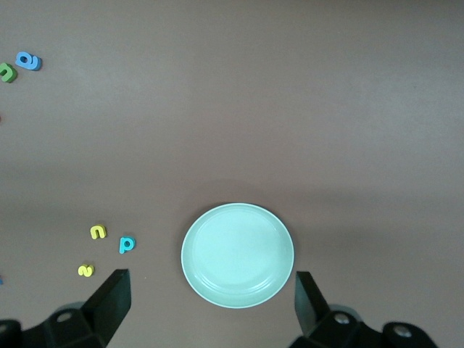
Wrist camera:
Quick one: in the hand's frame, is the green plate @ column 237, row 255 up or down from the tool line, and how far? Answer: 12.7cm down
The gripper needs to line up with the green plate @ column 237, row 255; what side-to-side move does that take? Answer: 2.1cm right
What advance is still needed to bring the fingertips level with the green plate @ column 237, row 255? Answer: 33.7cm
